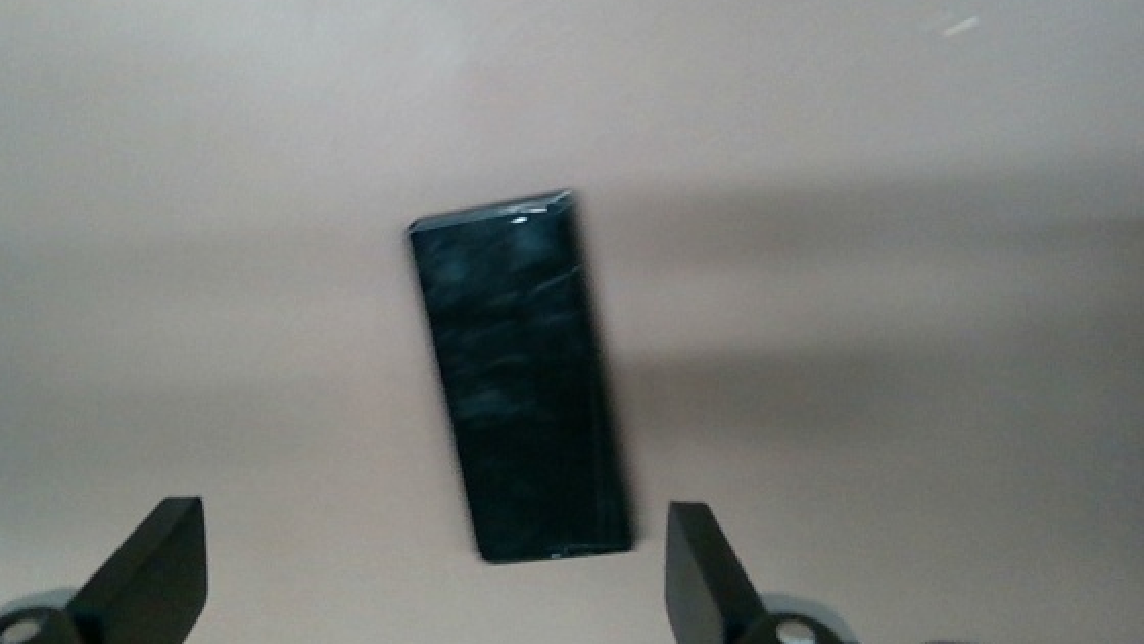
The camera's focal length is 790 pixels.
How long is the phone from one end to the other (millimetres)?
160 mm.
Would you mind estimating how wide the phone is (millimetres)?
71 mm.
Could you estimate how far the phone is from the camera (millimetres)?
335 mm.
